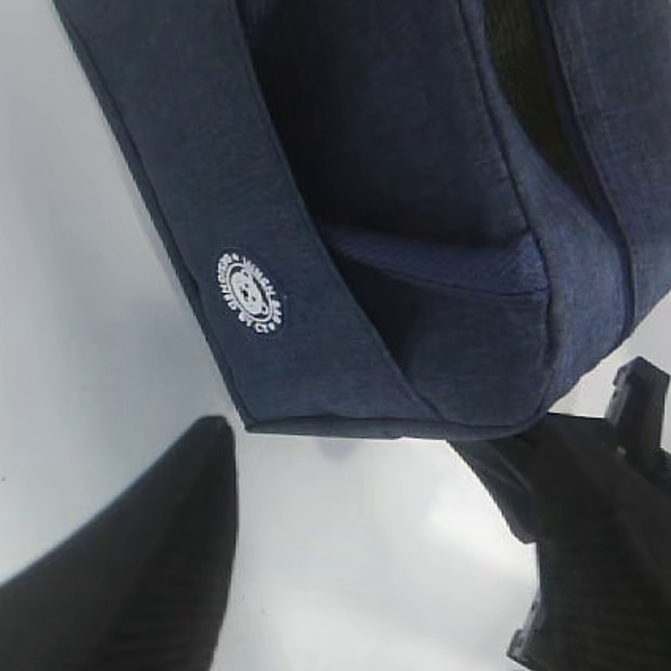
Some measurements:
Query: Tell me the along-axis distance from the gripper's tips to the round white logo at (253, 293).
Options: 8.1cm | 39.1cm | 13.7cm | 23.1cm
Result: 13.7cm
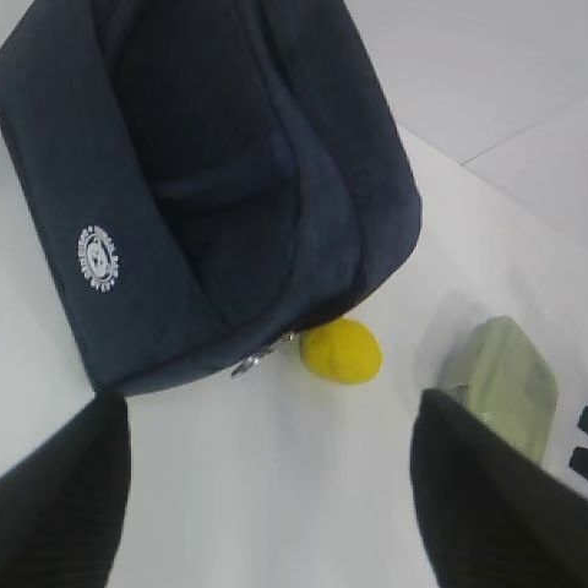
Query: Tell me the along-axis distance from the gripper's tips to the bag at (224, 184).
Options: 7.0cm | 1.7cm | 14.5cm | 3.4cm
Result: 14.5cm
